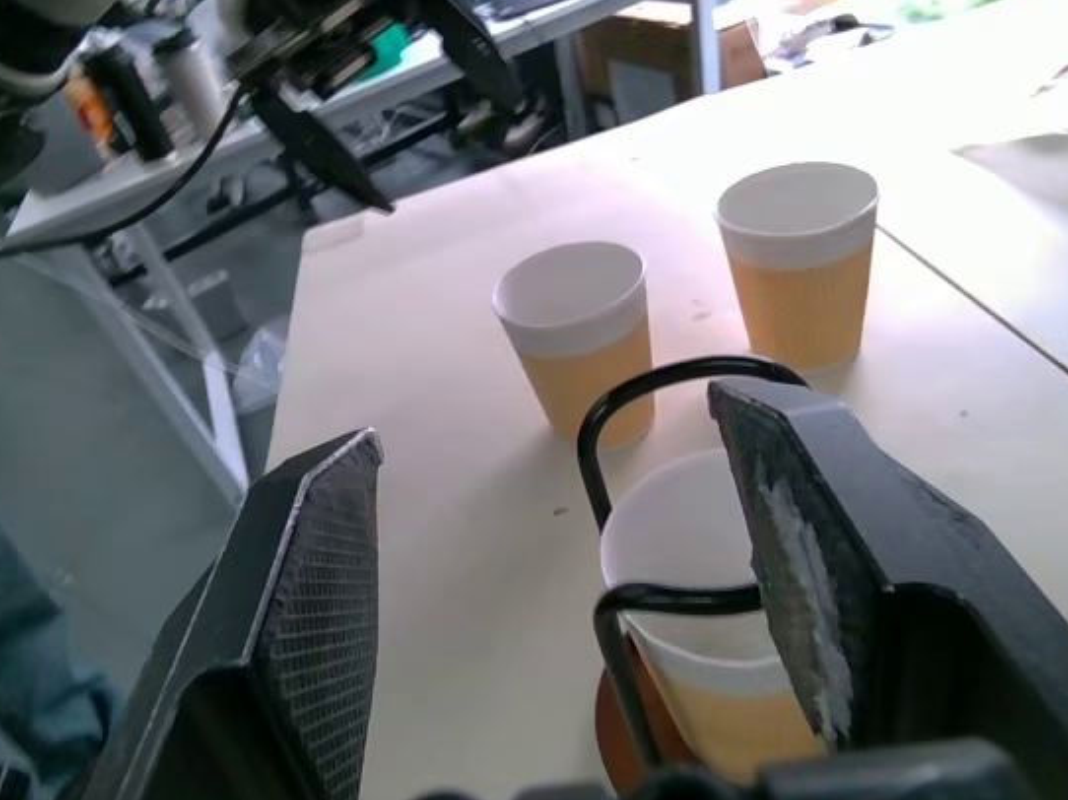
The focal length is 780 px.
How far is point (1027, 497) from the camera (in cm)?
30.8
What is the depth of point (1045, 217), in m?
0.45
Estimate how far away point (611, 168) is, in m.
0.66
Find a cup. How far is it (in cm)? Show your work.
Position in the image: (795, 221)
Edge pixels: (732, 266), (869, 266)
Size in pixels = 869 - 732 = 137 px
True size: about 6.1 cm
Distance from the camera = focal length * true size / size in pixels = 780 * 6.1 / 137 = 34.7 cm
